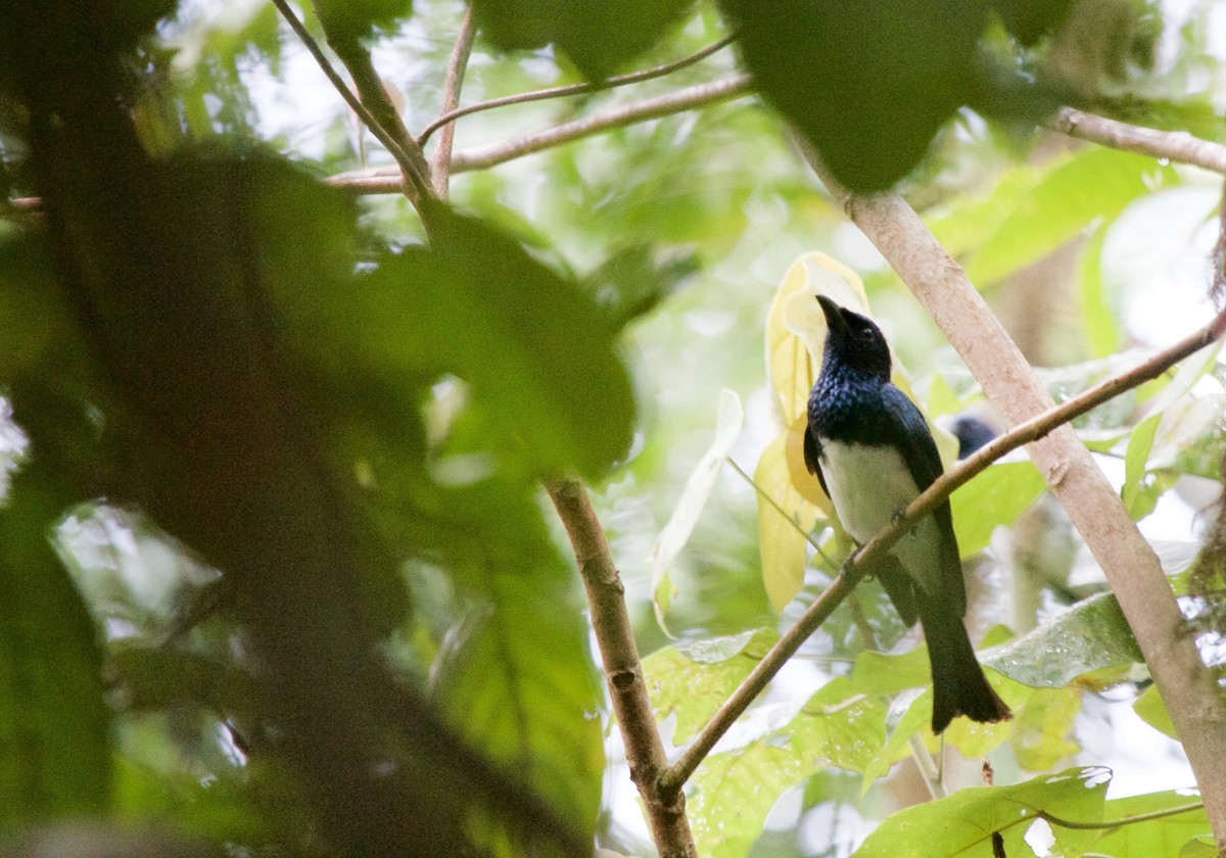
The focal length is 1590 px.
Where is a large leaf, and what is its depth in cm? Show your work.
Pixel: (486, 342)
Edges: (286, 295), (631, 411)
Apparent span = √((631 − 286)² + (411 − 295)²) = 364 px
Actual span ≈ 15.0 cm
Distance from the camera = focal length × actual span ÷ apparent span = 1590 × 15.0 ÷ 364 = 65.5 cm
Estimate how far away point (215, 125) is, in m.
0.653
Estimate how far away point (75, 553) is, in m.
0.670
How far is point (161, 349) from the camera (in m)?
0.629
